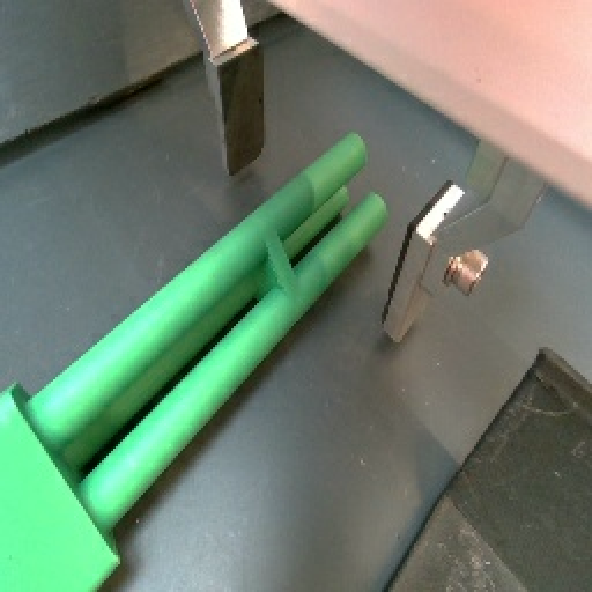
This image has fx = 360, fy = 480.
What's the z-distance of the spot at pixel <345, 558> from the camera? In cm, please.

Looks like 10.1 cm.

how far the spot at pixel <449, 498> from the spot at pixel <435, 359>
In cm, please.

I'd say 4.0 cm.

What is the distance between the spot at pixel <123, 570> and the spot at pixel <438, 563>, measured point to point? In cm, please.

About 8.5 cm, straight-line.

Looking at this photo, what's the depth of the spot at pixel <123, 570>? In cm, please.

Looks like 9.8 cm.

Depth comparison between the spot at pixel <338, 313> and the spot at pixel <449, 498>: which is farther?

The spot at pixel <338, 313> is farther.

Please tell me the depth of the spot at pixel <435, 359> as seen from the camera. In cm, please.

It's 13.2 cm away.

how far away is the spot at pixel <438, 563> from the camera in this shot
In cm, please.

The camera is 9.5 cm from the spot at pixel <438, 563>.

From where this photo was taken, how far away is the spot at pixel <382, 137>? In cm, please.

Roughly 19.3 cm from the viewpoint.

